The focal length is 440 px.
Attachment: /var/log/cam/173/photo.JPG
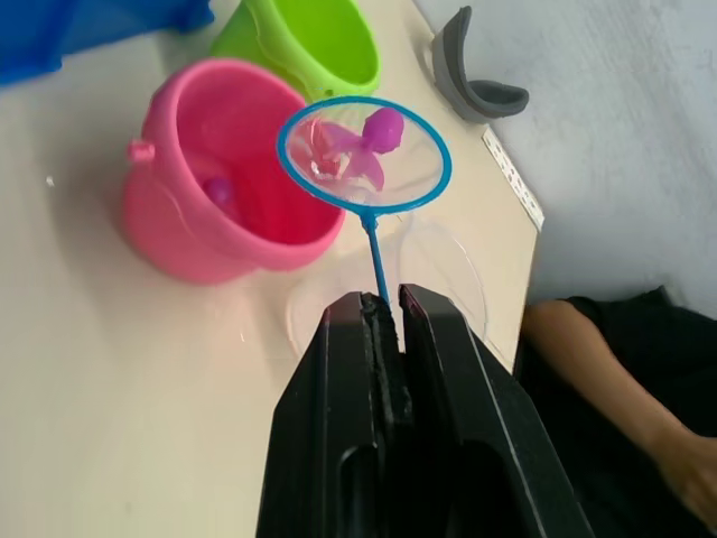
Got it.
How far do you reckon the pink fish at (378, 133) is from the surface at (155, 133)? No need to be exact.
~4 inches
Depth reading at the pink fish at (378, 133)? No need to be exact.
The pink fish at (378, 133) sits about 8 inches away.
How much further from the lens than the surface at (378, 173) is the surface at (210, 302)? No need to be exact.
Approximately 4 inches.
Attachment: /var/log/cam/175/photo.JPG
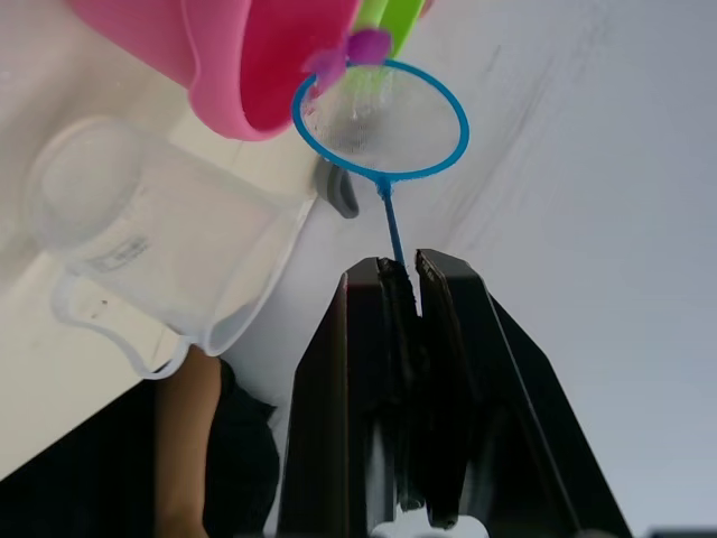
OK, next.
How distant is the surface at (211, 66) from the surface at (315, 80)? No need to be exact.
That's roughly 3 inches.
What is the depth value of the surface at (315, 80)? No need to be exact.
I'd say 8 inches.
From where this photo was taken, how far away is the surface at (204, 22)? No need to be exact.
Approximately 5 inches.
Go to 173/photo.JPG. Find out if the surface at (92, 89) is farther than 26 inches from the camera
Nope.
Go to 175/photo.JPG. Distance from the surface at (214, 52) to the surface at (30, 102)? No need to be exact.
5 inches
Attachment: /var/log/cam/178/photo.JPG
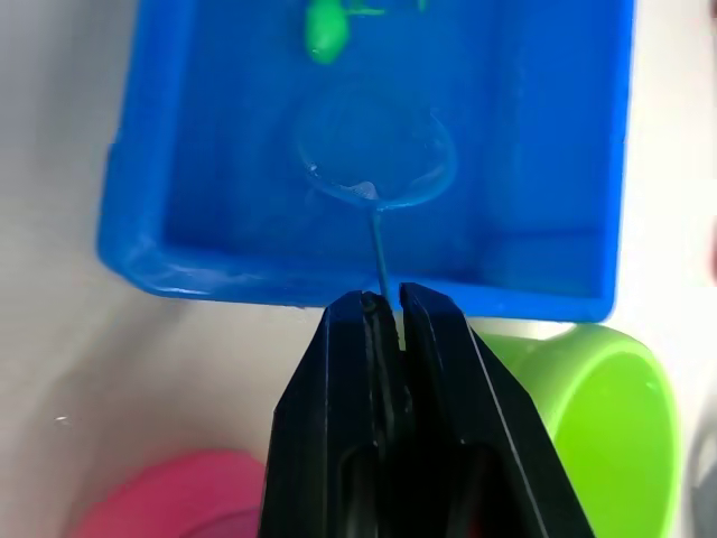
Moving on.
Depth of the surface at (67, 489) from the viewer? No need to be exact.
7 inches or so.
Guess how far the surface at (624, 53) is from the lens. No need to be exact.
Roughly 8 inches from the viewpoint.
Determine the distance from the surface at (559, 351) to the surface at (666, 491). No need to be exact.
Straight line: 5 inches.
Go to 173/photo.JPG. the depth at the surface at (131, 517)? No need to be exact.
Depth: 9 inches.
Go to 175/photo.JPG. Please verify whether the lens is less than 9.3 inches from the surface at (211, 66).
Yep.
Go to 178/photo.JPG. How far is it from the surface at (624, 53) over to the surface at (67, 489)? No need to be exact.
Roughly 12 inches in a straight line.
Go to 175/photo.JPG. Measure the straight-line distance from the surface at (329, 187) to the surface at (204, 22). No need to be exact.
Best guess: 22 inches.
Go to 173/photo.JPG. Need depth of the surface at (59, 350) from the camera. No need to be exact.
It's 9 inches away.
